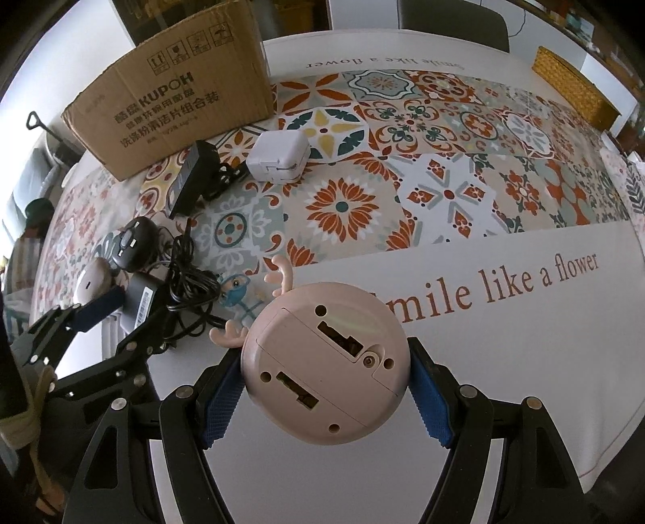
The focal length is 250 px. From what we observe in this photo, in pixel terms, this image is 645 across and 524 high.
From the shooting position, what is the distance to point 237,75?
0.17 m

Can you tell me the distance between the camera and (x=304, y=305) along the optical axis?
3.60 inches

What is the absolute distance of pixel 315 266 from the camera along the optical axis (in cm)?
17.0

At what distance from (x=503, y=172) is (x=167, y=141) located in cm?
36.4

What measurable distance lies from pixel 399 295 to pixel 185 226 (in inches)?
7.42

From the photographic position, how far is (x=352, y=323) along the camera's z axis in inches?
3.57

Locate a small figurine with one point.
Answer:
(236,290)

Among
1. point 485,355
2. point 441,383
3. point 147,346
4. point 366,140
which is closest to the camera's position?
point 441,383

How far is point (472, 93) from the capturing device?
232 mm

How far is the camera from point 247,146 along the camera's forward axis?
0.725 ft

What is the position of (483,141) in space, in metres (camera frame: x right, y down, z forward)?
(0.170, -0.147, 0.198)

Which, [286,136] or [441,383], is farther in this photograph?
[286,136]

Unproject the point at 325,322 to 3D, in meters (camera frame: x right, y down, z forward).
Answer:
(0.000, 0.016, 0.091)

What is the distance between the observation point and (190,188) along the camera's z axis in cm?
16.8

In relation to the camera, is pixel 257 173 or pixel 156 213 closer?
pixel 257 173

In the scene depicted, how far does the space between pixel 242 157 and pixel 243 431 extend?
238 millimetres

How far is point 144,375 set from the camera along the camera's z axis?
0.09 m

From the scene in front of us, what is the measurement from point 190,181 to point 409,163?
0.18 m
